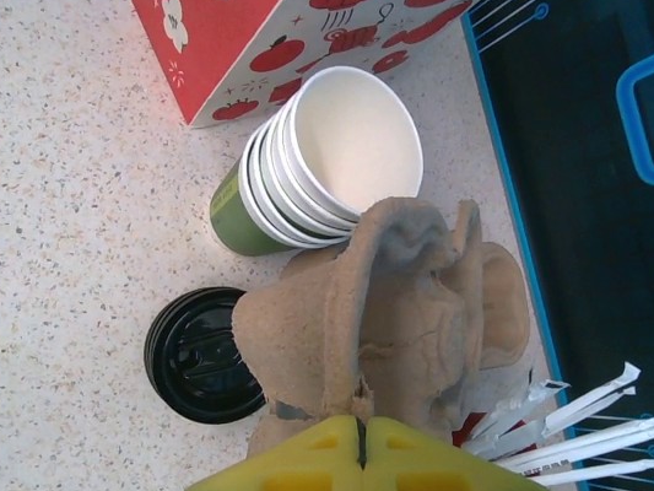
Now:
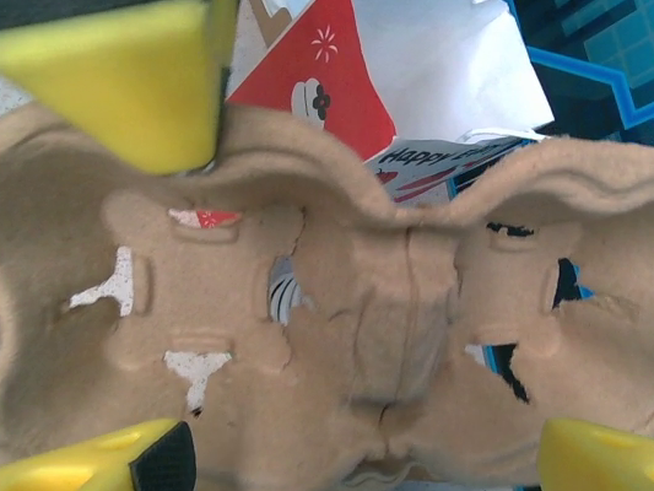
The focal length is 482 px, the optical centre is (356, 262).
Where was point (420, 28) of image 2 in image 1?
out of view
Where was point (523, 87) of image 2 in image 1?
out of view
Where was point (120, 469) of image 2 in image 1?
on the gripper
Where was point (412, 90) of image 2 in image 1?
out of view
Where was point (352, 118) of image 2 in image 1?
out of view
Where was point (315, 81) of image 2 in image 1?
out of view
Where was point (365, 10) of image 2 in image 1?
out of view
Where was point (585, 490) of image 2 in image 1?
on the gripper
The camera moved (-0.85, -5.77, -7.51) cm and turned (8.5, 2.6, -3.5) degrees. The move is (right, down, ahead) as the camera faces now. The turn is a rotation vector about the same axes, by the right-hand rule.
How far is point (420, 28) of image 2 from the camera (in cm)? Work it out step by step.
In image 1: out of view, so can't triangulate
Estimated depth ≈ 32.8 cm
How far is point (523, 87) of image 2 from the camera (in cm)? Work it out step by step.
In image 1: out of view, so can't triangulate
Estimated depth ≈ 39.2 cm
